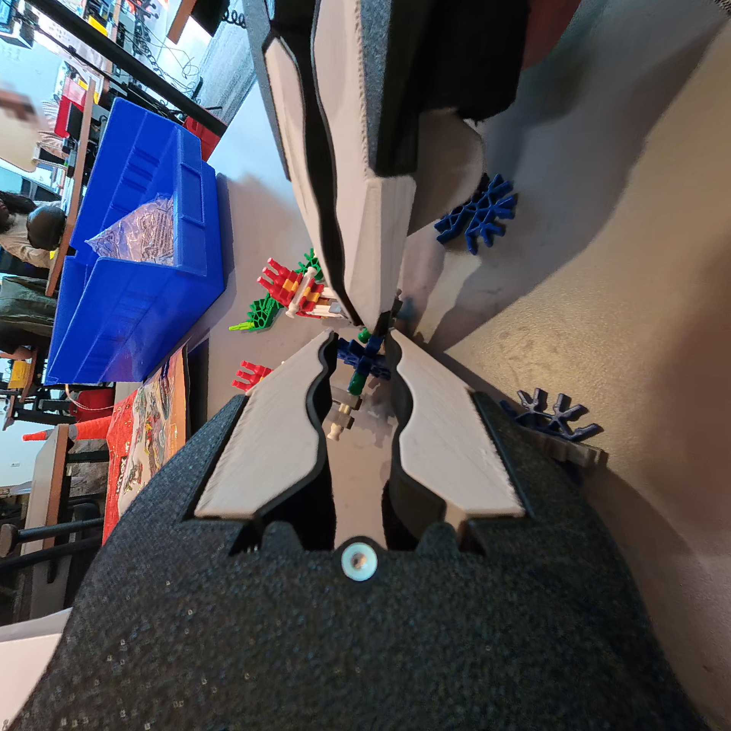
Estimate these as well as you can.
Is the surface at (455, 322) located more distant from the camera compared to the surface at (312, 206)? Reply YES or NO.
YES

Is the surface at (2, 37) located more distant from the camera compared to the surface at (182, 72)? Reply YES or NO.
NO

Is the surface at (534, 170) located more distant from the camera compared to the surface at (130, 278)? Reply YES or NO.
NO

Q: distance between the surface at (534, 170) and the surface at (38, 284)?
It's about 348.2 cm.

